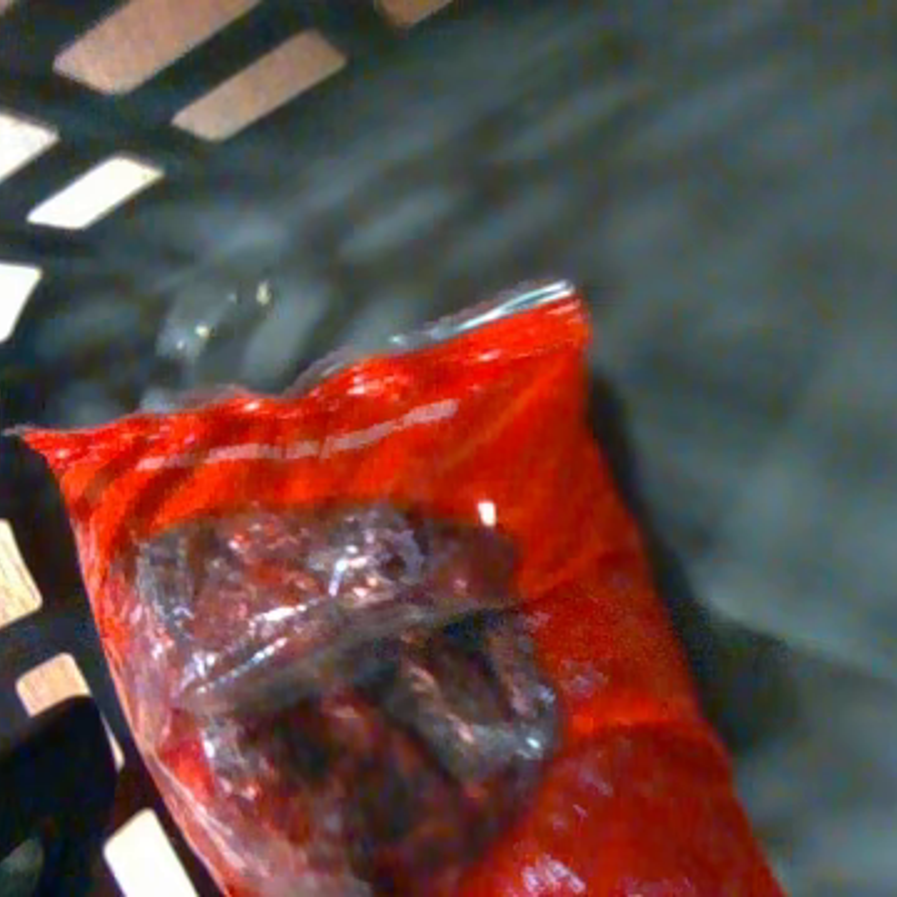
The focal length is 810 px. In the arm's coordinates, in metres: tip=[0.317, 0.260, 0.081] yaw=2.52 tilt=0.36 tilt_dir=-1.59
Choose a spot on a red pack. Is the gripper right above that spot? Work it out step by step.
Red pack: at (422, 731)
Spot straight below the gripper: (560, 617)
Error right in the picture ≈ -0.022 m
Error up in the picture ≈ -0.019 m
Picture right, in the arm's axes = (cos(yaw), sin(yaw)) = (cos(2.52), sin(2.52)) = (-0.813, 0.582)
Picture up, in the arm's axes = (-sin(yaw), cos(yaw)) = (-0.582, -0.813)
Move = error right · picture right + error up · picture up = -0.022 · (-0.813, 0.582) + (-0.019) · (-0.582, -0.813) = (0.029, 0.003) m
New position = tip + move = (0.317, 0.260) + (0.029, 0.003) = (0.346, 0.263) m
Length of the move = √(0.029² + 0.003²) = 0.029 m
Lined up (within 0.02 m)? 0.029 ≥ 0.02, so no
